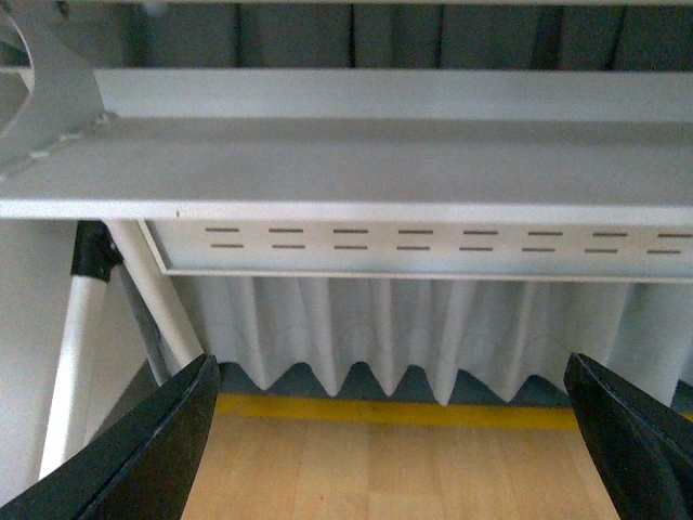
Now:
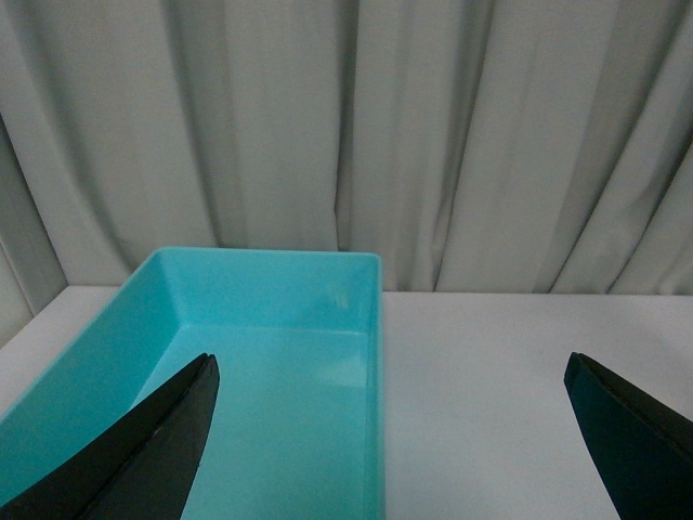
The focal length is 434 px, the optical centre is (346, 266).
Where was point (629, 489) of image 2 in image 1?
on the gripper
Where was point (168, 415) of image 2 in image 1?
on the gripper
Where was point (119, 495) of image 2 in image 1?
on the gripper
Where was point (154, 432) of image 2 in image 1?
on the gripper
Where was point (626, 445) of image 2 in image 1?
on the gripper
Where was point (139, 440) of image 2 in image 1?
on the gripper
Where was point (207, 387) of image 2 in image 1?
on the gripper
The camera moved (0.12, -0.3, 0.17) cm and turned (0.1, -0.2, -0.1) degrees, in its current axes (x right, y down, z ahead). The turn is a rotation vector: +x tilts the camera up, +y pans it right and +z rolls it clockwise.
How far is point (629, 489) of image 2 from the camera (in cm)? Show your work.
In image 1: it moves with the camera, so can't triangulate
Depth ≈ 8.2 cm
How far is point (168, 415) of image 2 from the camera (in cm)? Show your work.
In image 1: it moves with the camera, so can't triangulate
Depth ≈ 7.7 cm
